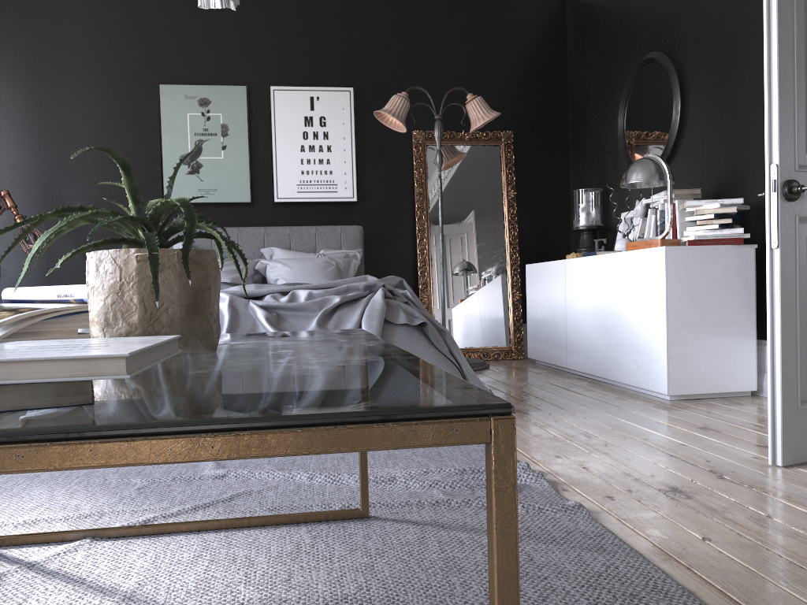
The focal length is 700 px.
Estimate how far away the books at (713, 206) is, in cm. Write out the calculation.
Endpoints: (687, 211), (748, 205)
Actual span ≈ 36.6 cm
Span in pixels = sqrt((748 - 687)^2 + (211 - 205)^2) = 61 px
Depth = focal length * actual span / span in pixels = 700 * 36.6 / 61 = 420.0 cm
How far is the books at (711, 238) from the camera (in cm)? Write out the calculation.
Endpoints: (681, 239), (748, 238)
Actual span ≈ 39.7 cm
Span in pixels = sqrt((748 - 681)^2 + (239 - 238)^2) = 67 px
Depth = focal length * actual span / span in pixels = 700 * 39.7 / 67 = 414.8 cm
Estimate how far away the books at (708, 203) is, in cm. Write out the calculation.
Endpoints: (682, 205), (743, 203)
Actual span ≈ 36.2 cm
Span in pixels = sqrt((743 - 682)^2 + (205 - 203)^2) = 61 px
Depth = focal length * actual span / span in pixels = 700 * 36.2 / 61 = 415.4 cm
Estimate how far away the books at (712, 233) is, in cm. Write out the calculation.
Endpoints: (683, 234), (744, 231)
Actual span ≈ 35.8 cm
Span in pixels = sqrt((744 - 683)^2 + (234 - 231)^2) = 61 px
Depth = focal length * actual span / span in pixels = 700 * 35.8 / 61 = 410.8 cm
